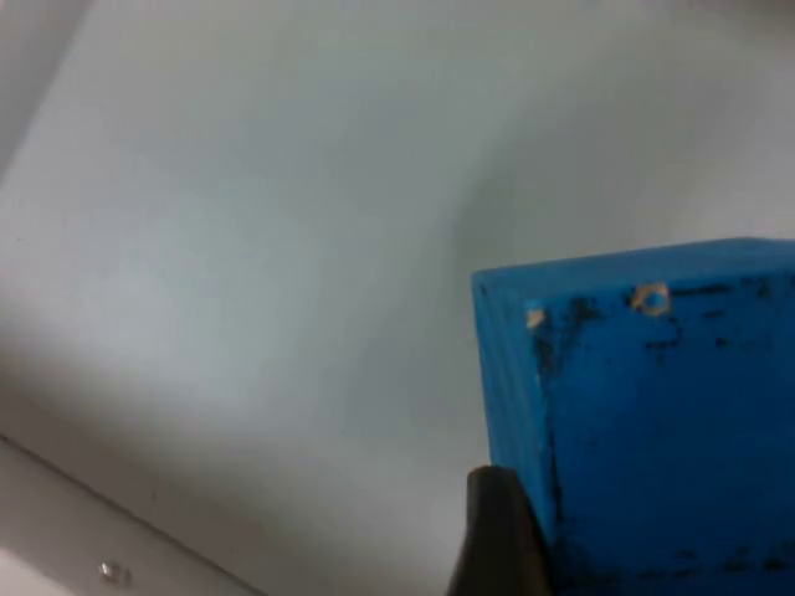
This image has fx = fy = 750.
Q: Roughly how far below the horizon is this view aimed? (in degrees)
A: 81
